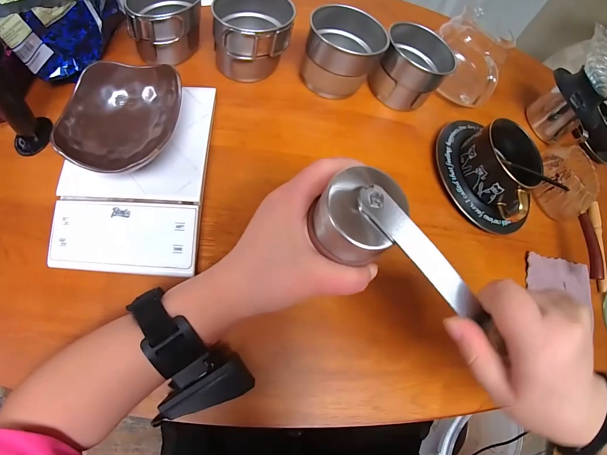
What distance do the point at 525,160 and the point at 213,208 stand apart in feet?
1.129

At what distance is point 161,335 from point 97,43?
32.4 cm

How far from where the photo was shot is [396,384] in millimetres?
290

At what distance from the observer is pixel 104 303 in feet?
0.861

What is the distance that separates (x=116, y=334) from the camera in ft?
0.639

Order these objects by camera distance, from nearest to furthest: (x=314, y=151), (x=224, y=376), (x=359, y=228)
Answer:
1. (x=359, y=228)
2. (x=224, y=376)
3. (x=314, y=151)

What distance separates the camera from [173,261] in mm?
262

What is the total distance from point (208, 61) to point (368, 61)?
17.8cm

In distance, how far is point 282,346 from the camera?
28.0cm

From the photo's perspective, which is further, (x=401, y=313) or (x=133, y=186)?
(x=401, y=313)

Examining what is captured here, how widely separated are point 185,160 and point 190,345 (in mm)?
156

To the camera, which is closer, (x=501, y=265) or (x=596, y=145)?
(x=501, y=265)

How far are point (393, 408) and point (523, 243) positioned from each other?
25.9 cm

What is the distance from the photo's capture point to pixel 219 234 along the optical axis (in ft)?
0.986

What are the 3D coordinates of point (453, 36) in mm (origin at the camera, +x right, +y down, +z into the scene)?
(186, -238, 362)

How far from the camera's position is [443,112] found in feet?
1.347

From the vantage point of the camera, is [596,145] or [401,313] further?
[596,145]

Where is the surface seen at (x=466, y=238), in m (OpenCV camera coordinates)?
(0.178, 0.009, 0.358)

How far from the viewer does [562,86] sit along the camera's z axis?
369 mm

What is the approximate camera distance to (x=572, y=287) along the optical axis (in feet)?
1.205

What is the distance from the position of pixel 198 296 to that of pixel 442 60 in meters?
0.365

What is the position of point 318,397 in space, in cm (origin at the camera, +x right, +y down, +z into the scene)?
(1.4, 14.2, 27.5)

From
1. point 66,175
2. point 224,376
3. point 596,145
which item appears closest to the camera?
point 224,376
